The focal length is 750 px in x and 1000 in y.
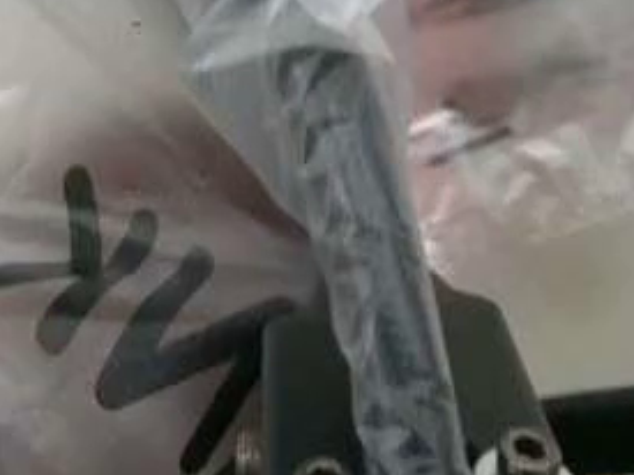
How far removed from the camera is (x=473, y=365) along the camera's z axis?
0.115m

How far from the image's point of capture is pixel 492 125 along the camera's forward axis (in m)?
0.345

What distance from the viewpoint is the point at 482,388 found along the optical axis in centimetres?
11.2

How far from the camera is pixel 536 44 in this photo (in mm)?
332

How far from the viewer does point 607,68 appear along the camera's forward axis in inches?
12.71

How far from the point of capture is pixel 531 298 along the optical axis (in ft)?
1.526

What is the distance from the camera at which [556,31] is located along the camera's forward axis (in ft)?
1.076

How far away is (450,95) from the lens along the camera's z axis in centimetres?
34.8

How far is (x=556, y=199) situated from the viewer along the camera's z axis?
33.8 centimetres
